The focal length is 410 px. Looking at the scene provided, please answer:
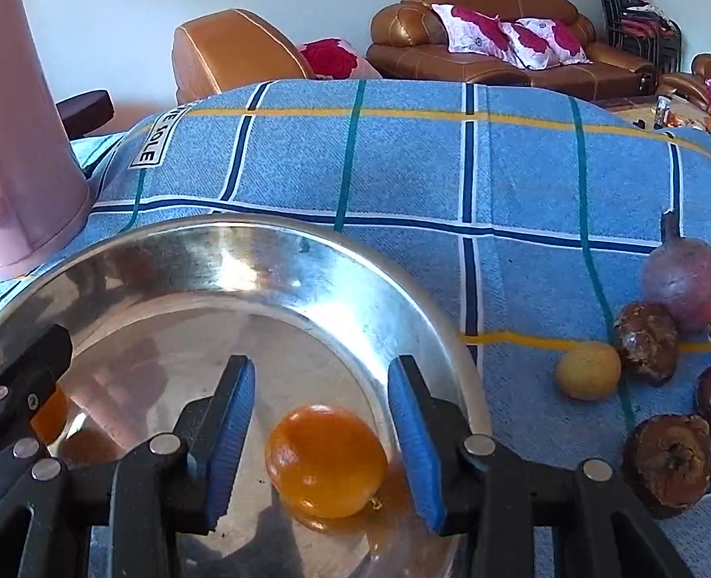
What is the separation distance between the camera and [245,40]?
3.325 feet

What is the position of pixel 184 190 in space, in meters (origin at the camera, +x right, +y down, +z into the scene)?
(-0.119, -0.068, 0.262)

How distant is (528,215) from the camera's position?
0.236m

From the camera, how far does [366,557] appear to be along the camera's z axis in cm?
11.8

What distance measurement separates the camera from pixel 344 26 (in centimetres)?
212.7

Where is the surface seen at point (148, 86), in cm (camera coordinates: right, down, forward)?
(-112.8, -111.0, 184.7)

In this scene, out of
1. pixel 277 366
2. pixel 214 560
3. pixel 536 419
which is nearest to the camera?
pixel 214 560

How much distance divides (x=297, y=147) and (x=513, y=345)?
0.185 metres

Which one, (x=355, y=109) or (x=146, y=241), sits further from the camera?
(x=355, y=109)

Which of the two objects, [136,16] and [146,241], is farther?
[136,16]

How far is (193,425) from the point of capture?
0.267 feet

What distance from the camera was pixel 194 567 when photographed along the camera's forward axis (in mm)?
113

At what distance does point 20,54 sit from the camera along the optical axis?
0.179 meters

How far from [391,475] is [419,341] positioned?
5.1cm

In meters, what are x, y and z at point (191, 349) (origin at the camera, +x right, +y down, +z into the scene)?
(-0.079, 0.030, 0.186)

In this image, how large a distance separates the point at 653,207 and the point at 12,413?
33.8 centimetres

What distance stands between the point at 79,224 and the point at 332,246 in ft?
0.776

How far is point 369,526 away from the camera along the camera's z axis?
0.411ft

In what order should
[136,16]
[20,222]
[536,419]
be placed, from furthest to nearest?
[136,16] > [20,222] > [536,419]

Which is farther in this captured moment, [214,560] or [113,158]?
[113,158]

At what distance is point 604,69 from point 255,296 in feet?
10.092

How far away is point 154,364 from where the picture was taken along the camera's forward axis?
179 millimetres

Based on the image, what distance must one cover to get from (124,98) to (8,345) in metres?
2.262
